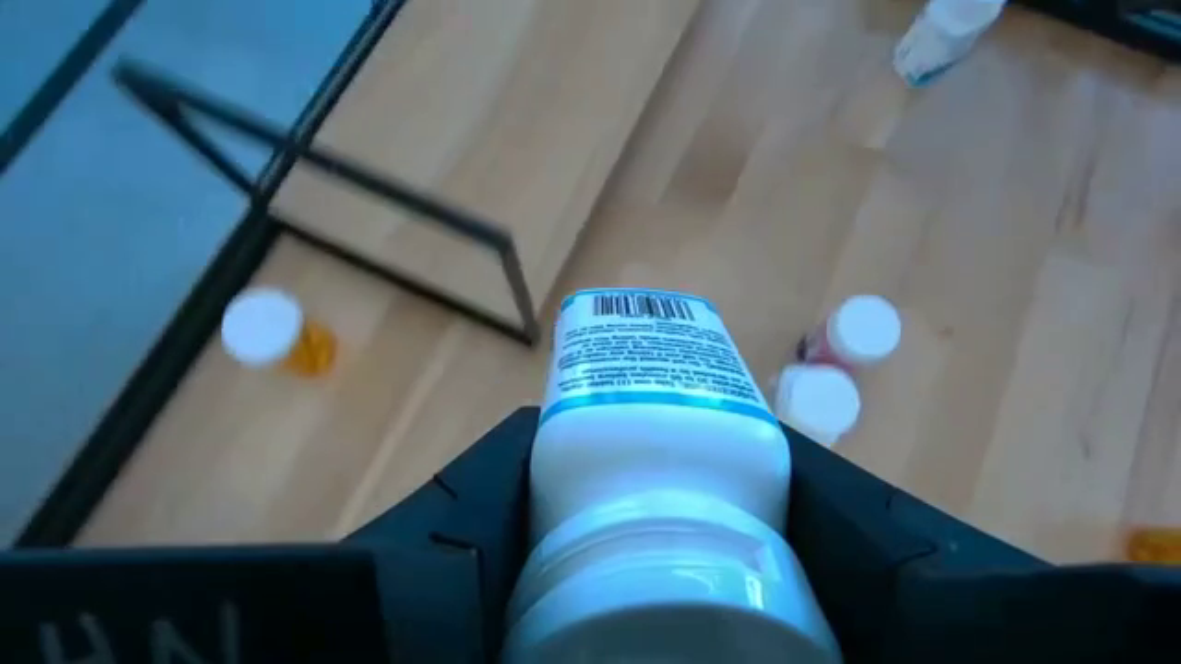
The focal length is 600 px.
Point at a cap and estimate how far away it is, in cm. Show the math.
Position in the image: (264, 316)
Edges: (222, 327), (301, 327)
Apparent size = 301 − 222 = 79 px
Actual size ≈ 4.7 cm
Distance from the camera = focal length × actual size / apparent size = 600 × 4.7 / 79 = 35.7 cm
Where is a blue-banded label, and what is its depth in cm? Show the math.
Position in the image: (646, 351)
Edges: (554, 355), (739, 355)
Apparent size = 739 − 554 = 185 px
Actual size ≈ 3.3 cm
Distance from the camera = focal length × actual size / apparent size = 600 × 3.3 / 185 = 10.7 cm
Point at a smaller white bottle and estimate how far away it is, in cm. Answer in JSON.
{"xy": [949, 30], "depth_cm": 43.2}
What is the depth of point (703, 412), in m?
0.086
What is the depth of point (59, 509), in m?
0.372
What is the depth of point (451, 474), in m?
0.077
